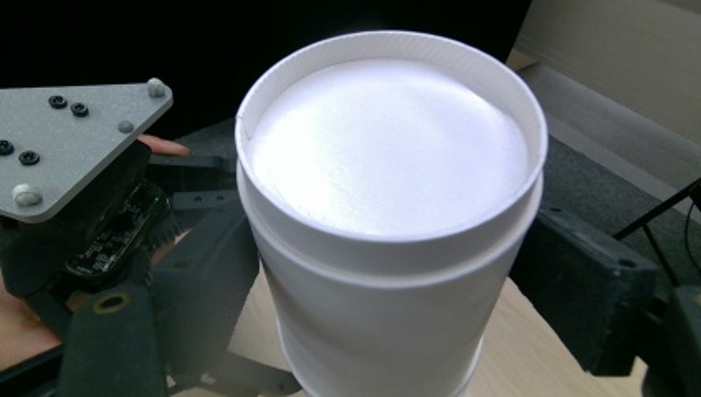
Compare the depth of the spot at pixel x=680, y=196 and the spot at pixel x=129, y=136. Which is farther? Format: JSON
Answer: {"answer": "spot at pixel x=680, y=196"}
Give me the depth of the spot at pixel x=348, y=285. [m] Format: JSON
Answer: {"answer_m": 0.062}
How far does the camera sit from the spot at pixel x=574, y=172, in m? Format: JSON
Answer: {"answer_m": 1.434}
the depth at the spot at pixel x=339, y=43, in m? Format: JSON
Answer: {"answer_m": 0.086}
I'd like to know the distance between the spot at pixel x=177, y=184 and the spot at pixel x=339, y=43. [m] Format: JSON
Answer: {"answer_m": 0.123}
